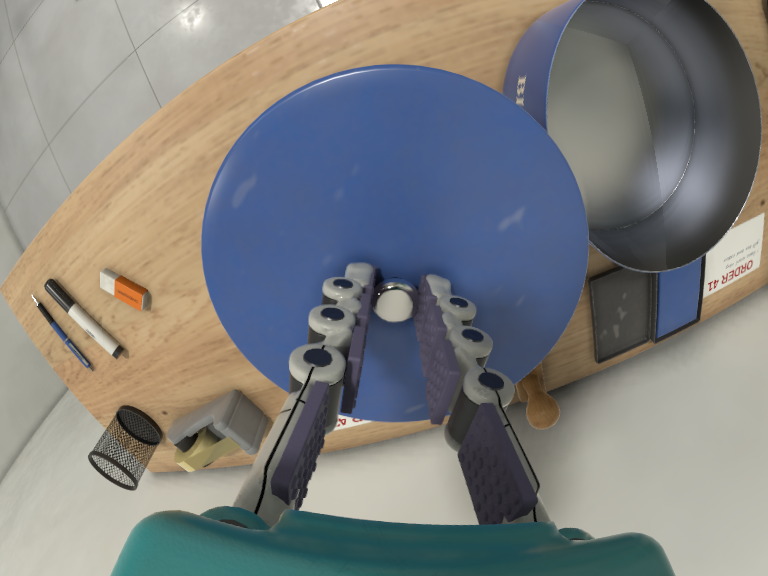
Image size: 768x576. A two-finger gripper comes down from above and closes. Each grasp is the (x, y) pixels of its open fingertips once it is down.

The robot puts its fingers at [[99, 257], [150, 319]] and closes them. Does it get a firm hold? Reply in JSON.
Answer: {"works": true}

